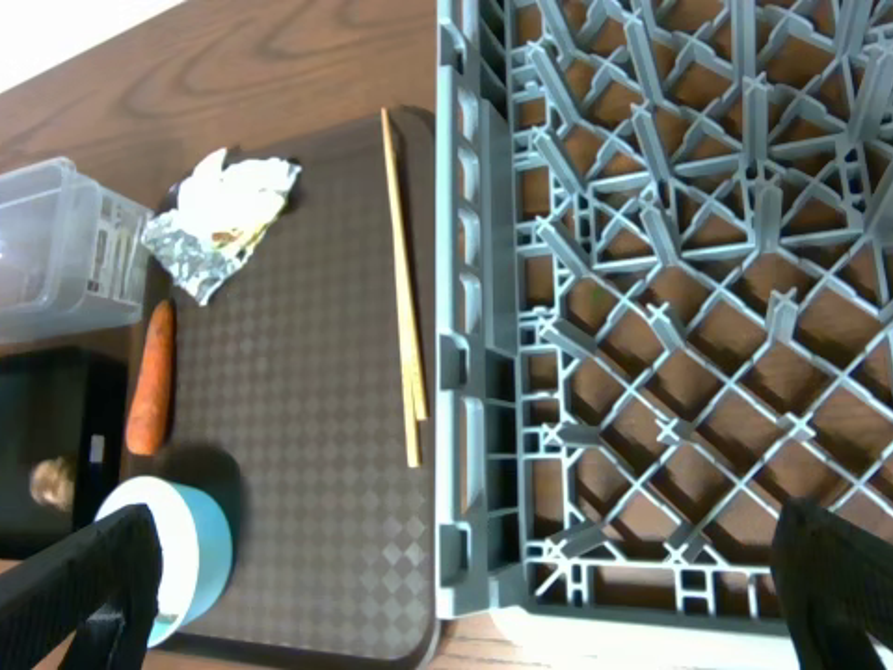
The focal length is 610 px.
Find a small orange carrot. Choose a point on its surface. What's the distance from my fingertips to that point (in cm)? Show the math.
Where the fingertips would meet: at (471, 553), depth ≈ 9.5 cm
Small orange carrot: at (153, 388), depth ≈ 50.9 cm
Forward = object depth − fingertip depth = 50.9 − 9.5 = 41.4 cm
Right of the fingertips ≈ -27.0 cm
Down from the fingertips ≈ 1.3 cm
Straight-line distance = √(forward² + right² + down²) = √(41.4² + (-27.0)² + 1.3²) = 49.4 cm
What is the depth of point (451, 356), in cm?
32.0
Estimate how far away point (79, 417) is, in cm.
51.4
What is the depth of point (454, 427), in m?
0.30
